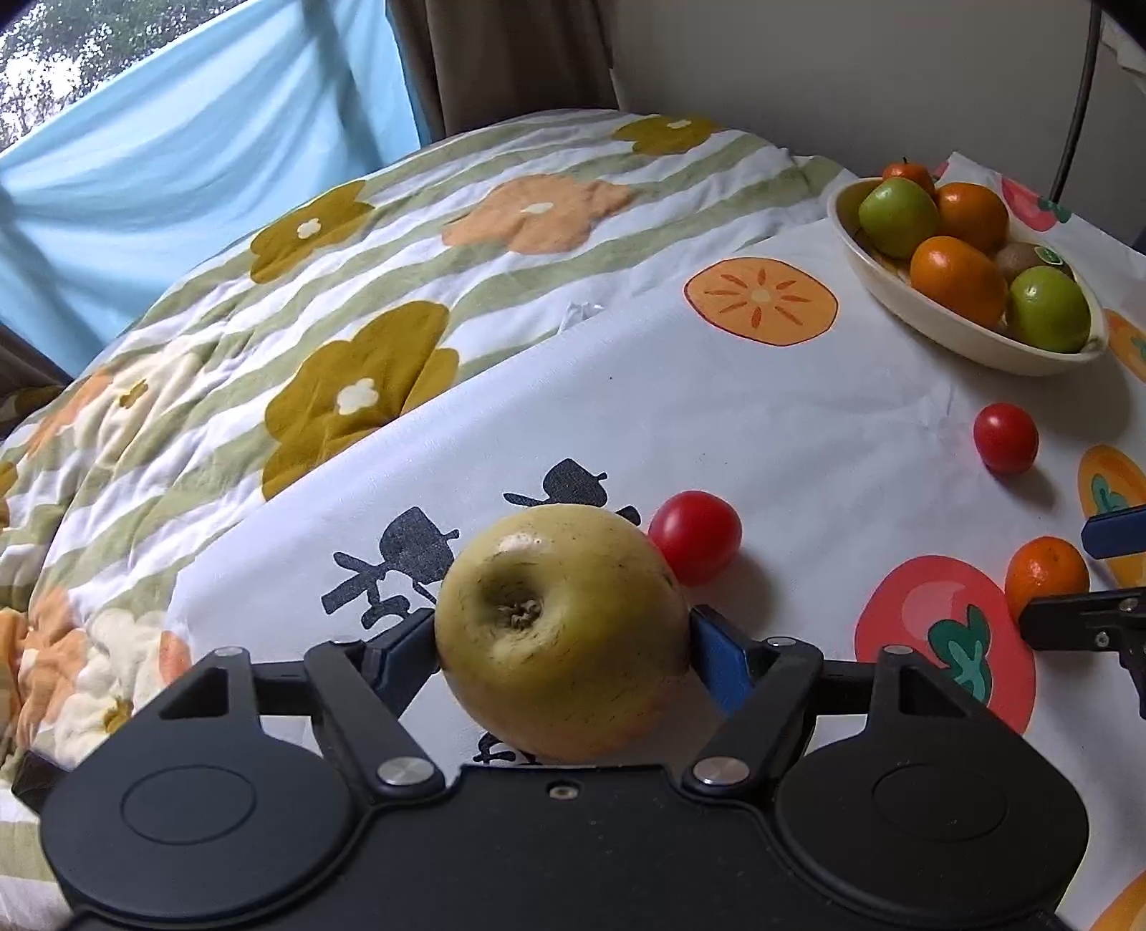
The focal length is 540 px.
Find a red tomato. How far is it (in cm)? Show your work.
Location: (695, 538)
Edge pixels: (673, 496), (723, 570)
Size in the image = sqrt((723 - 673)^2 + (570 - 496)^2) = 89 px
Physical size ≈ 3.0 cm
Depth = focal length * physical size / size in the image = 540 * 3.0 / 89 = 18.2 cm
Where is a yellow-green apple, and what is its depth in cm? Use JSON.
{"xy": [563, 631], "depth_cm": 11.3}
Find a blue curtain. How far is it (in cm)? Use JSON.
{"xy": [180, 144], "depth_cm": 82.8}
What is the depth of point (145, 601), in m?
0.454
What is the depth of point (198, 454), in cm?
57.1
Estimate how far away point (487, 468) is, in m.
0.226
